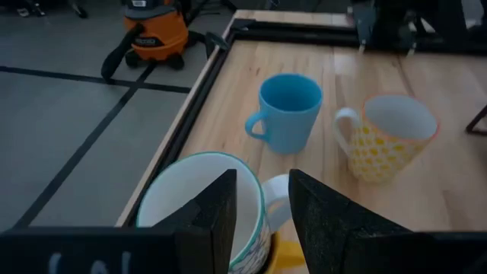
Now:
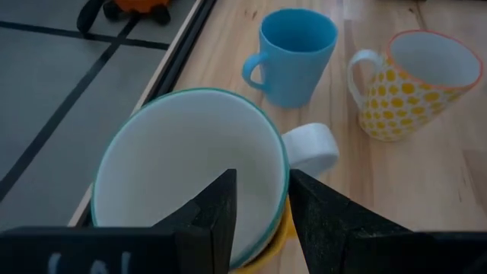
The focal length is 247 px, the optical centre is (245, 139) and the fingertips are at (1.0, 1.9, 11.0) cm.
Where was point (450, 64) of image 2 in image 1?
[415, 120]
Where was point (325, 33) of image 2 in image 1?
[313, 95]
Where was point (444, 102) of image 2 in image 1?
[411, 152]
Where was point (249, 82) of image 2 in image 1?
[251, 134]
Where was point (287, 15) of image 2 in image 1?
[282, 80]
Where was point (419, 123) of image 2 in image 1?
[395, 169]
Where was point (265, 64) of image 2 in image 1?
[265, 120]
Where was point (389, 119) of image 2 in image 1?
[371, 165]
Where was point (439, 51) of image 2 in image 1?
[406, 109]
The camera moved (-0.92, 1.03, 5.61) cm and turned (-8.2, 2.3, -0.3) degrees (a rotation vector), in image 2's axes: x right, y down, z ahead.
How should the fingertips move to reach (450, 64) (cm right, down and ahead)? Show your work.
In image 1: (415, 120)
Lens distortion: small
Without the rotation = (415, 120) rotated by (8.2, -2.3, 0.3) degrees = (404, 86)
Shift in x = 404 − 450 = -46 px
Pixels from centre = 404 − 245 = 159 px
Depth = (focal length × move right − pixels from centre × move ahead) / shift = (247 × (-0.92) − 159 × 5.61) / (-46) = (-227.24 − 891.99) / (-46) = -1119.23 / (-46) = 24.3 cm
Right of the camera ≈ 20.4 cm
Down from the camera ≈ -7.5 cm
Offset = (right, down, depth) − fingertips = (20.4, -7.5, 24.3) − (1.0, 1.9, 11.0) = (19.4, -9.4, 13.3) cm
Between the fingers? no
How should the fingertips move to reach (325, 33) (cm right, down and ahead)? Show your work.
In image 1: (313, 95)
Lens distortion: small
Without the rotation = (313, 95) rotated by (8.2, -2.3, 0.3) degrees = (305, 58)
Shift in y = 58 − 33 = 25 px
Pixels from centre = 58 − 139 = -81 px
Depth = (focal length × move down − pixels from centre × move ahead) / shift = (247 × 1.03 − (-81) × 5.61) / 25 = (254.41 − (-454.41)) / 25 = 708.82 / 25 = 28.4 cm
Right of the camera = (x − centre x) × depth / focal length = (325 − 245) × 28.4 / 247 = 9.2 cm
Down from the camera = (y − centre y) × depth / focal length = (33 − 139) × 28.4 / 247 = -12.2 cm
Offset = (right, down, depth) − fingertips = (9.2, -12.2, 28.4) − (1.0, 1.9, 11.0) = (8.2, -14.1, 17.4) cm
Between the fingers? no
